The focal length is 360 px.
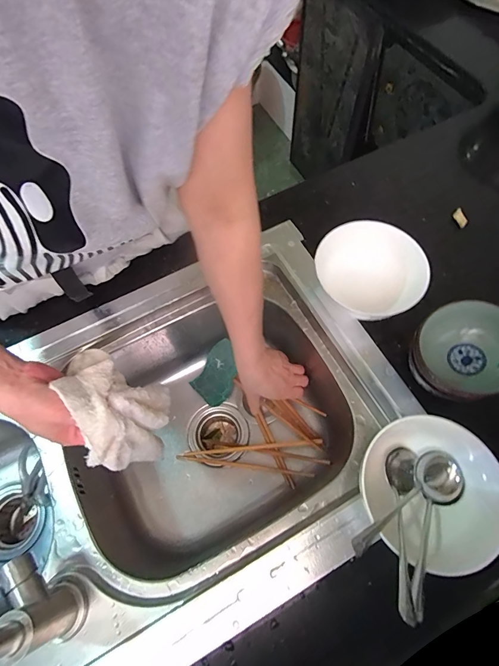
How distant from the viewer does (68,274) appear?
39.9 cm

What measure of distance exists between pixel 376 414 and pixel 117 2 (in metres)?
0.472

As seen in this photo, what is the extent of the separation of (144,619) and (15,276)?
0.380 meters

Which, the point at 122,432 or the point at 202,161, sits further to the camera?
the point at 122,432

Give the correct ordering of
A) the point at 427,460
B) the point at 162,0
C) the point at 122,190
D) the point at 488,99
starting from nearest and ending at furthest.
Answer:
the point at 162,0 → the point at 122,190 → the point at 427,460 → the point at 488,99

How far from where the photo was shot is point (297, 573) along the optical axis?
1.305 feet

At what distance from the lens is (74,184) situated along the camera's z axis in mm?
263

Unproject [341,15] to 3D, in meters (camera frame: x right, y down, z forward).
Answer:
(0.250, -0.863, 0.969)

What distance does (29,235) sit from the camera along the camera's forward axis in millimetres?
255

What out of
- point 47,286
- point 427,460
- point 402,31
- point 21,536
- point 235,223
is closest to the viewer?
point 235,223

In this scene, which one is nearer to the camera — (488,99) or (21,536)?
(21,536)

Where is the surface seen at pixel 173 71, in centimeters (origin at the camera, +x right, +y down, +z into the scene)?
(-4.4, -15.1, 20.6)

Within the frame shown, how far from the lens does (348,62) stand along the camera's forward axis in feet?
3.359

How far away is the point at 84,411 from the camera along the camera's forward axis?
372 millimetres

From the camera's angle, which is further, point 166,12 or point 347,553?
point 347,553

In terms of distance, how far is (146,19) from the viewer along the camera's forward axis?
0.190 metres

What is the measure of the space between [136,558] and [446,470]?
43.5 centimetres

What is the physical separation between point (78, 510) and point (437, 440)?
0.448m

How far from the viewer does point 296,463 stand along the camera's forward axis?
2.032ft

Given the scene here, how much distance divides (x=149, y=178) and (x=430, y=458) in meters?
0.422

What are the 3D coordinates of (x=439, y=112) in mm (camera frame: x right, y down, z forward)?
(467, -541, 875)

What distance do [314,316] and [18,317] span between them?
1.427 feet

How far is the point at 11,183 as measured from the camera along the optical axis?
8.87 inches
